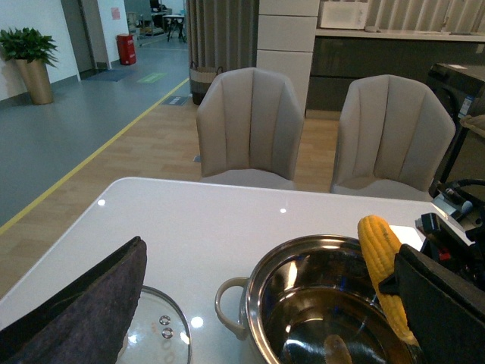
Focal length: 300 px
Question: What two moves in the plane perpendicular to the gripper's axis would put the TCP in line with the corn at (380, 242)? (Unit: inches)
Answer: 5.6 in right, 5.8 in down

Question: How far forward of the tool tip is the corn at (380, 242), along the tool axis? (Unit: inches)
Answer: Approx. 6.9 in

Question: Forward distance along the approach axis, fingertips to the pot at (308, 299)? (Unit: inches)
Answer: Approx. 8.4 in

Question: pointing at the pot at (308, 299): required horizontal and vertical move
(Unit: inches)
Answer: 3.4 in right, 11.1 in down

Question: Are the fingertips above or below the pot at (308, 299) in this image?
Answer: Above

